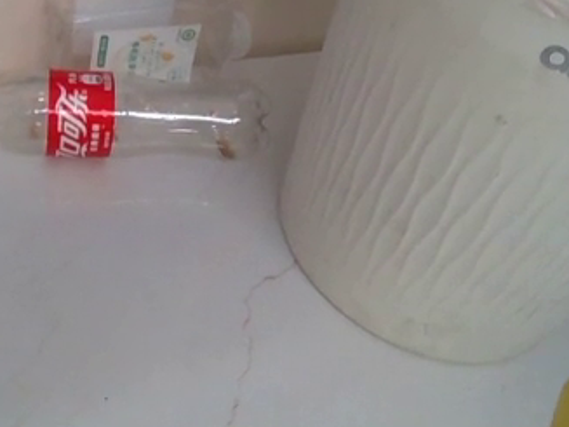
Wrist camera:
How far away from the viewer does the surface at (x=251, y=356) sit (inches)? Around 16.7 inches
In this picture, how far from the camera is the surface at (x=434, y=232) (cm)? Around 38.3 centimeters
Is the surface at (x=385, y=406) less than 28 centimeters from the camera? No
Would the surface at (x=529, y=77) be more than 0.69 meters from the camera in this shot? No
